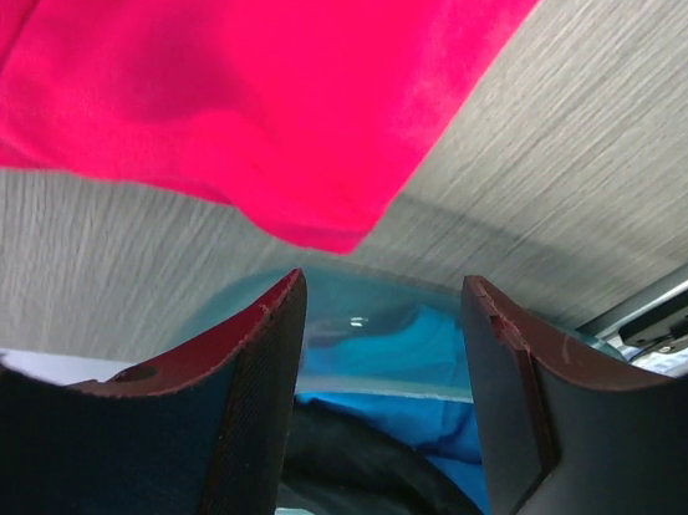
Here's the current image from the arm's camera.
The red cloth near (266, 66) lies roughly 7.7 centimetres from the fingertips.
